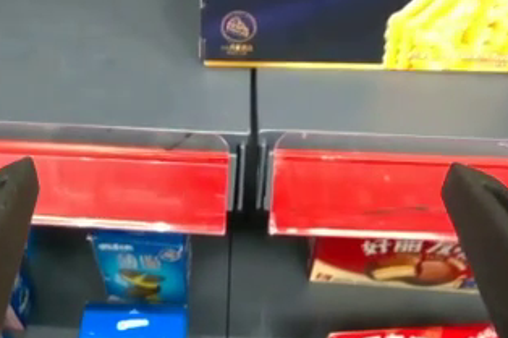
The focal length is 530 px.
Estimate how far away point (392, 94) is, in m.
0.260
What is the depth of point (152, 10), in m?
0.308
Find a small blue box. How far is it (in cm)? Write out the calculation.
Location: (141, 257)
Edges: (100, 265), (188, 268)
Size in the image = sqrt((188 - 100)**2 + (268 - 265)**2) = 88 px
Physical size ~ 9.5 cm
Distance from the camera = focal length * physical size / size in the image = 530 * 9.5 / 88 = 57.2 cm
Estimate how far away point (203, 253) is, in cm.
67.3
